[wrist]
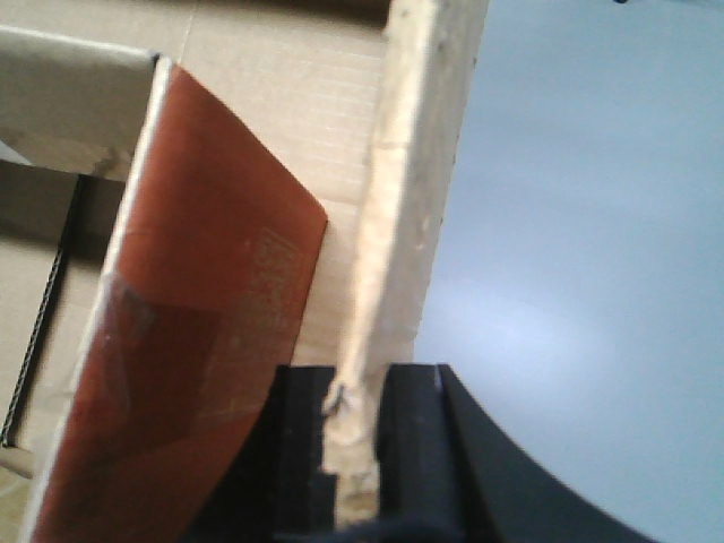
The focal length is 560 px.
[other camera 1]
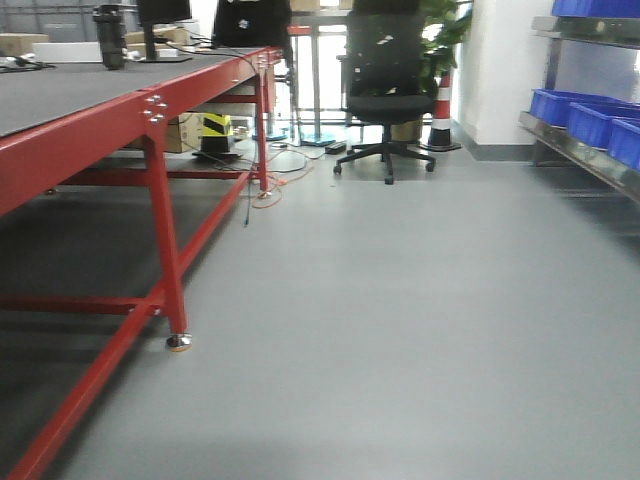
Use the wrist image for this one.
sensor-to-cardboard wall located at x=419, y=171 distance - 117 millimeters.
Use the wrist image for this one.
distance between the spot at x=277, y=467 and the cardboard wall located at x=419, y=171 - 64 millimeters.
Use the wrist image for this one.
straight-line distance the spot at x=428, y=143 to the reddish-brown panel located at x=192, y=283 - 72 millimeters.
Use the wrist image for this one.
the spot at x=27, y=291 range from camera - 288 millimeters.
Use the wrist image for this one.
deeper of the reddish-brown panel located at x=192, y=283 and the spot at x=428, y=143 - The reddish-brown panel located at x=192, y=283.
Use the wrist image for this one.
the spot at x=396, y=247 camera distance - 107 millimeters.
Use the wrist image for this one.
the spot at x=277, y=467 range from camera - 85 millimeters.
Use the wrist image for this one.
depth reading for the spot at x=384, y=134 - 108 millimeters.
